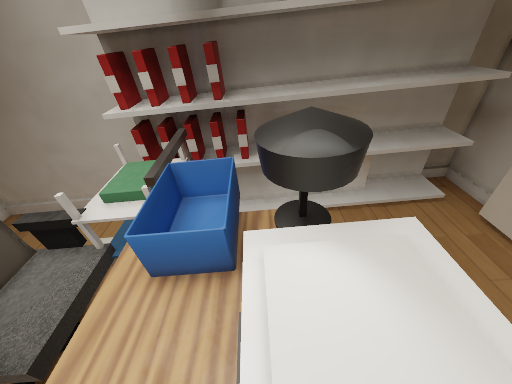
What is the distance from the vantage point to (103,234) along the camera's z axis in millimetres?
1901

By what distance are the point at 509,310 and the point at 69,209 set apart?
221.7 cm

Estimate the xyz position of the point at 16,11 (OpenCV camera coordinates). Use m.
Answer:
(-1.482, -1.117, 1.340)

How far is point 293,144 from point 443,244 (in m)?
1.73

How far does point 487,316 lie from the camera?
296 millimetres

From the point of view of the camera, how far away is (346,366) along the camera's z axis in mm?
251

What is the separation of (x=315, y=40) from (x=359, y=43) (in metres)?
0.29

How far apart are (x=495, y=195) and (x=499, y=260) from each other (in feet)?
1.45

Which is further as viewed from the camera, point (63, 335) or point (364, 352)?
point (63, 335)

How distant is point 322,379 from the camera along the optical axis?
244 millimetres

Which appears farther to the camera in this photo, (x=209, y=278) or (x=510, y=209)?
(x=510, y=209)

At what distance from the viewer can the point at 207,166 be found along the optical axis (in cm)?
84.7

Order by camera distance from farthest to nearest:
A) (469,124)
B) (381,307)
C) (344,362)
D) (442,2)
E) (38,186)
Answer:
(38,186) → (469,124) → (442,2) → (381,307) → (344,362)

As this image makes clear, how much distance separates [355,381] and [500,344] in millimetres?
198

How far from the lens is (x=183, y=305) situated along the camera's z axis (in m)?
0.57

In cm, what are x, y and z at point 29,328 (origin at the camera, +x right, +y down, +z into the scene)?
(-82.4, 49.7, 78.7)

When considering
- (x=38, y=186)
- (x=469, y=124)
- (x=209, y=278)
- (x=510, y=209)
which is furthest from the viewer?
(x=38, y=186)

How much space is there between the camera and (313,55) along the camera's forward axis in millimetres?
1453

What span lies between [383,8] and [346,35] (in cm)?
23.5

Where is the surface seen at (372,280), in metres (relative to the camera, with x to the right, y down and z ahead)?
(0.178, 0.135, 0.330)

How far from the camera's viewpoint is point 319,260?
0.37 metres

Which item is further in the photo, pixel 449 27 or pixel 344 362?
pixel 449 27

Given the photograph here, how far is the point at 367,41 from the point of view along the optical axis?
4.641 feet
